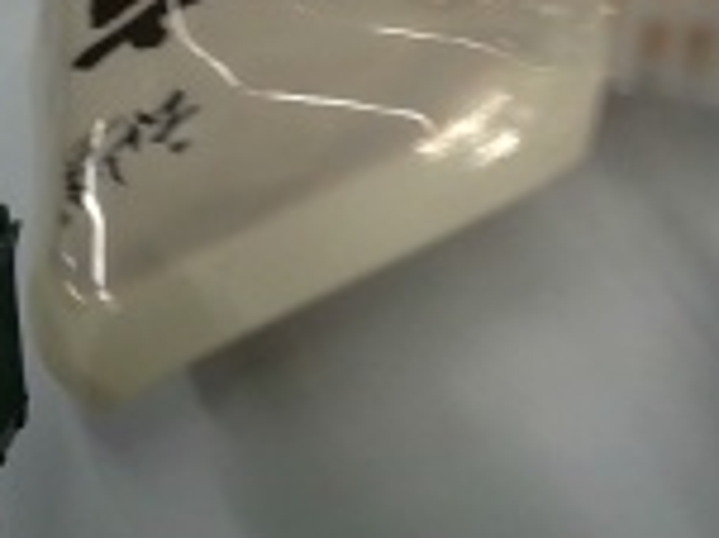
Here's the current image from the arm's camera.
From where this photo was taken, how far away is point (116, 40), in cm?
11.9 centimeters

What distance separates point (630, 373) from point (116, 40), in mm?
69 millimeters

